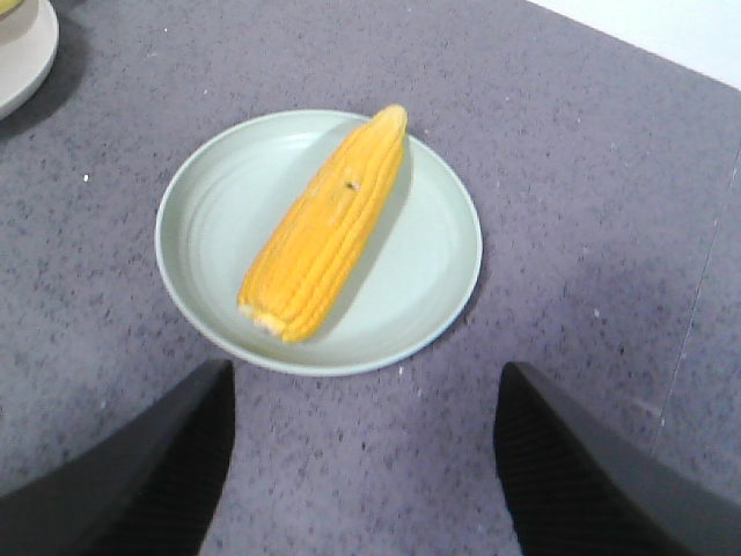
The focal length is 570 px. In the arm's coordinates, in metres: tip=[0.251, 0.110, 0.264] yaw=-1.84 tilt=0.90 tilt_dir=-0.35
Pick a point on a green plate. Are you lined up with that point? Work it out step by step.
Green plate: pixel (428, 255)
Spot straight below the gripper: (328, 500)
Offset right in the picture ≈ 0.056 m
Offset up in the picture ≈ 0.140 m
Picture right, in the arm's axes = (cos(yaw), sin(yaw)) = (cos(-1.84), sin(-1.84)) = (-0.266, -0.964)
Picture up, in the arm's axes = (-sin(yaw), cos(yaw)) = (0.964, -0.266)
Move = offset right * picture right + offset up * picture up = 0.056 * (-0.266, -0.964) + 0.140 * (0.964, -0.266) = (0.120, -0.091) m
New position = tip + move = (0.251, 0.110) + (0.120, -0.091) = (0.371, 0.019) m
Distance to move = sqrt(0.120^2 + (-0.091)^2) = 0.151 m
Lined up (within 0.02 m)? 0.151 >= 0.02, so no
